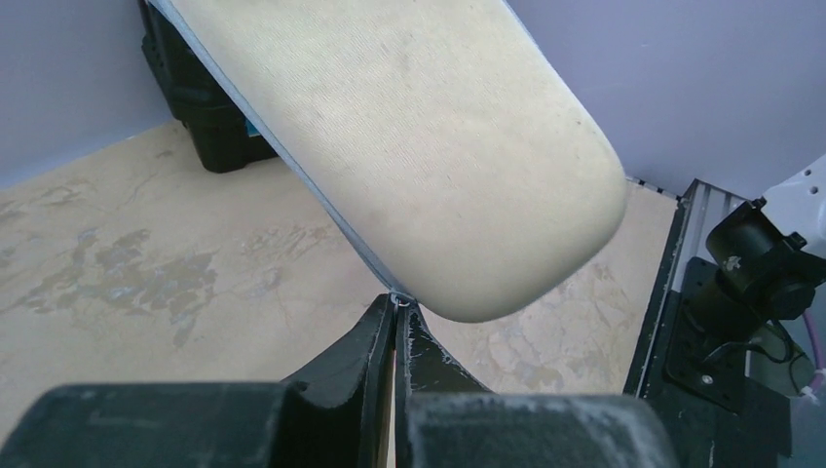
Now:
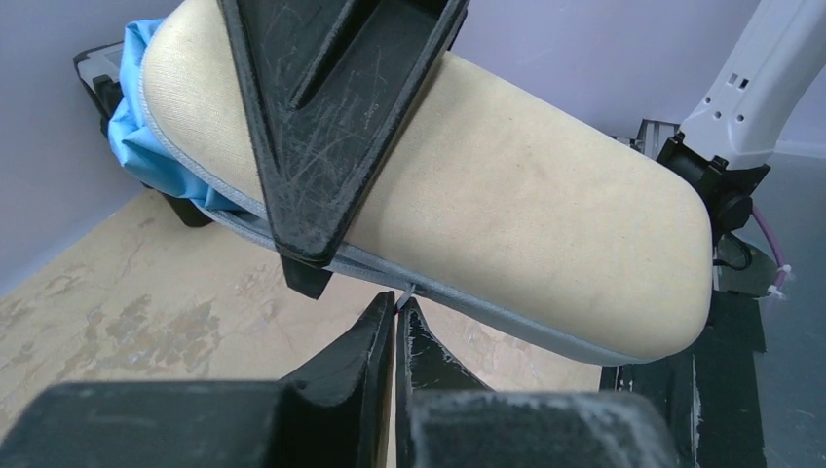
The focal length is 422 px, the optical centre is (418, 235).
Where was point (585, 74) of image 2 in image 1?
[649, 118]
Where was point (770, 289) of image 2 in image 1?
[805, 390]
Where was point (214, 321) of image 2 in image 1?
[211, 275]
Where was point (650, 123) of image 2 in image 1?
[701, 184]
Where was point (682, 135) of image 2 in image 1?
[763, 201]
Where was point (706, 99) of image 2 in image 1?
[805, 172]
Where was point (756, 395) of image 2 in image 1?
out of view
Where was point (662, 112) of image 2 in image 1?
[718, 178]
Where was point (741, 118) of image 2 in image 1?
out of view
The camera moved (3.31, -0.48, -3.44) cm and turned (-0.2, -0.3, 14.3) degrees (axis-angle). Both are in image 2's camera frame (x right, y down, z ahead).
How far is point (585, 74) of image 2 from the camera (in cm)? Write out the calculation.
In image 1: (649, 118)
Lens distortion: small
With the camera's turn undone = (649, 118) rotated by (0.2, 0.3, -14.3) degrees = (616, 62)
Shift in x = 616 - 585 = 31 px
Pixels from centre = 616 - 418 = 198 px
Depth = (focal length * move right - pixels from centre * move ahead) / shift = (422 * 3.31 - 198 * (-3.44)) / 31 = (1396.82 - (-681.12)) / 31 = 2077.94 / 31 = 67.0 cm
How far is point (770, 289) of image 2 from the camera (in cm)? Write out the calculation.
In image 1: (805, 390)
Lens distortion: small
With the camera's turn undone = (805, 390) rotated by (0.2, 0.3, -14.3) degrees = (835, 288)
Shift in x = 835 - 770 = 65 px
Pixels from centre = 835 - 418 = 417 px
Depth = (focal length * move right - pixels from centre * move ahead) / shift = (422 * 3.31 - 417 * (-3.44)) / 65 = (1396.82 - (-1434.48)) / 65 = 2831.3 / 65 = 43.6 cm
